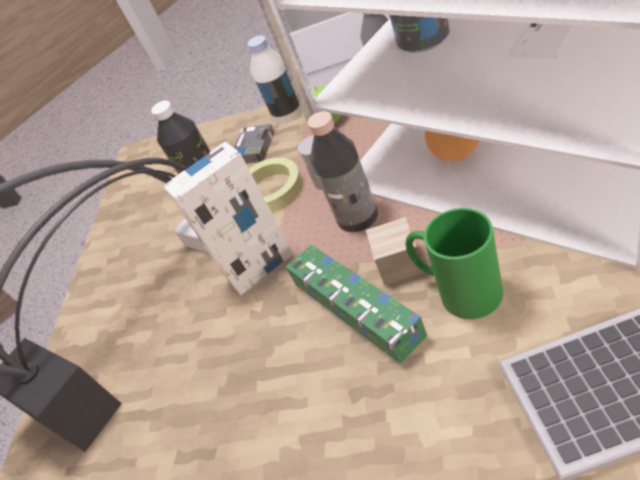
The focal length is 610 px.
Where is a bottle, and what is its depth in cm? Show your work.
Location: (341, 175)
Edges: (318, 180), (361, 163)
Apparent size = √((361 - 318)² + (180 - 163)²) = 46 px
Actual size ≈ 5.9 cm
Distance = focal length · actual size / apparent size = 610 · 5.9 / 46 = 78.2 cm
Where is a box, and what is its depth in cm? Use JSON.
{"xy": [254, 142], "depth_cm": 103.4}
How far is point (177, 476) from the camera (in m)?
0.68
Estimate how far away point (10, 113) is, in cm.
285.5
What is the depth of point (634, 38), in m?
0.69
